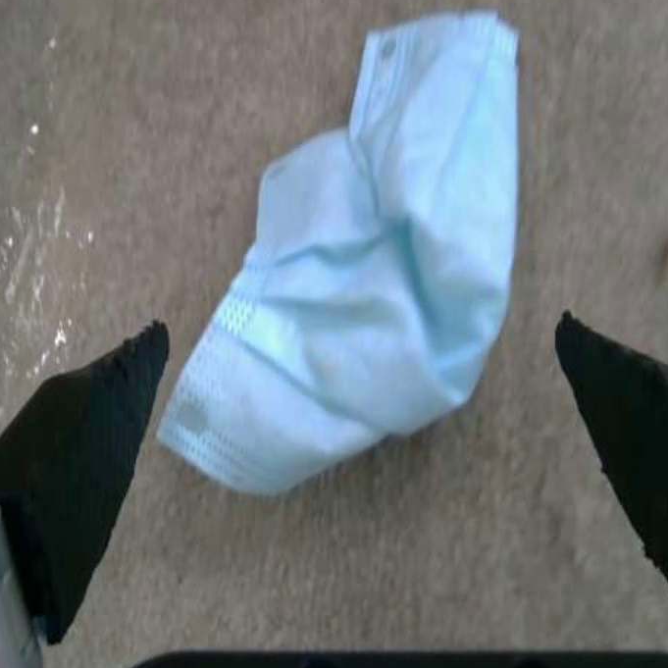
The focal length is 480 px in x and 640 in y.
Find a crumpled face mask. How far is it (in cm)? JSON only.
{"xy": [369, 282], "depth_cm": 12.9}
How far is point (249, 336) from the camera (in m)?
0.130
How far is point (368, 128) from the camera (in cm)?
14.9
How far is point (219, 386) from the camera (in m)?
0.126
